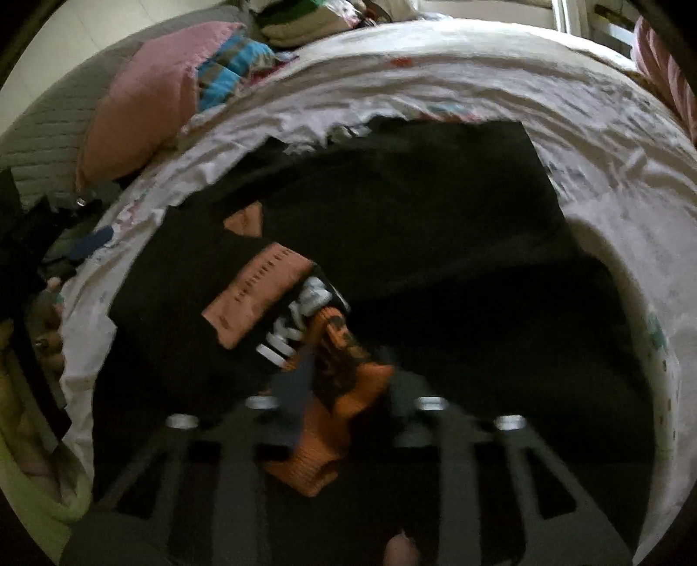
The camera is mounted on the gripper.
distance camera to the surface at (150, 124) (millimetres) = 425
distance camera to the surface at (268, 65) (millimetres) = 668
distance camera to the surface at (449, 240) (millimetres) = 146
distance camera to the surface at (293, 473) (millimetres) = 80
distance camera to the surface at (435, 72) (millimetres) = 296
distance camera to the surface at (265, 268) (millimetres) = 157
